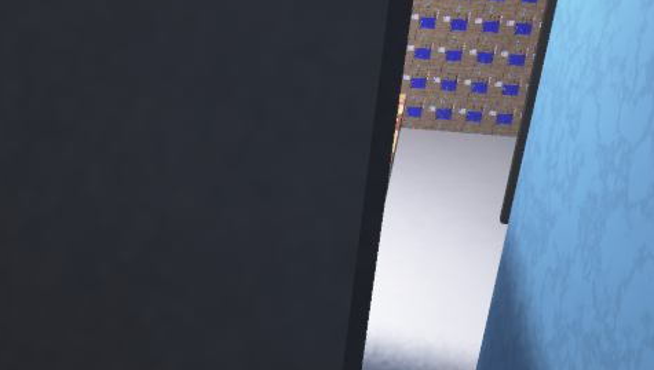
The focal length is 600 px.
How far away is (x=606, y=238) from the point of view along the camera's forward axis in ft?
2.903

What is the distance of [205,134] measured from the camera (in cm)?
25.6

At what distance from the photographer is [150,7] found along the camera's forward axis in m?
0.237

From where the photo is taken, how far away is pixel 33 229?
28.0 cm

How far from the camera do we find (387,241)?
8.417 ft

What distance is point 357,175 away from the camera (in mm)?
258

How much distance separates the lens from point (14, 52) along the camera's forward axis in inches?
9.75

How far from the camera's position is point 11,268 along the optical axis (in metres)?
0.290

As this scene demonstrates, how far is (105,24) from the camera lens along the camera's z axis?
24.1 centimetres
